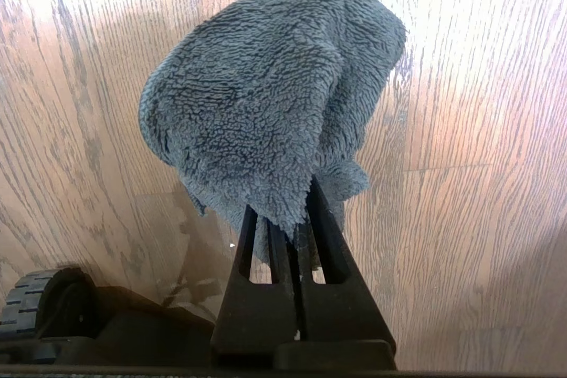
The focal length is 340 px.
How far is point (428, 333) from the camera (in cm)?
58.0
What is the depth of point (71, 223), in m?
0.505
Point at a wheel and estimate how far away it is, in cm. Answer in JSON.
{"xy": [51, 306], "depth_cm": 45.3}
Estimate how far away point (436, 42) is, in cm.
40.5
